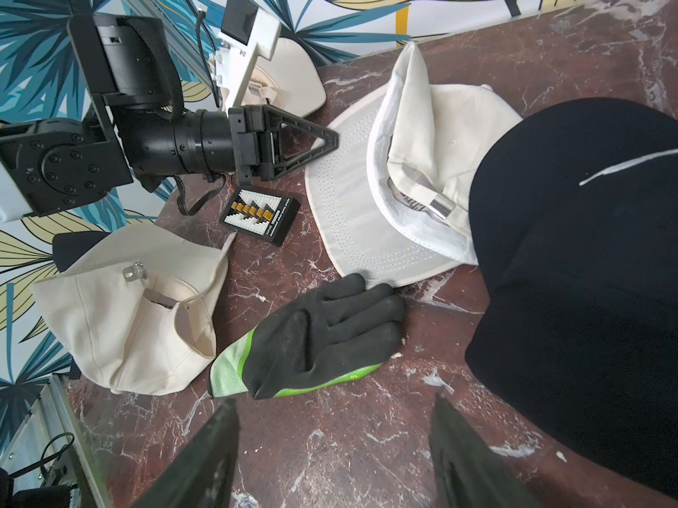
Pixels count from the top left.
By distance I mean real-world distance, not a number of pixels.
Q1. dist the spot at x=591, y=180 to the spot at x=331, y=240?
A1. around 23.3cm

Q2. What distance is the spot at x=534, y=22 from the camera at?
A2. around 33.2cm

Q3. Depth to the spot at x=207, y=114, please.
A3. around 27.4cm

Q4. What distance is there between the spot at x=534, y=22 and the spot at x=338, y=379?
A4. around 43.0cm

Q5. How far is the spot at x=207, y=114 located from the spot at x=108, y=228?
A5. around 52.6cm

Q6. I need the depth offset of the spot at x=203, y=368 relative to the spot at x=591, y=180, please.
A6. around 18.0cm

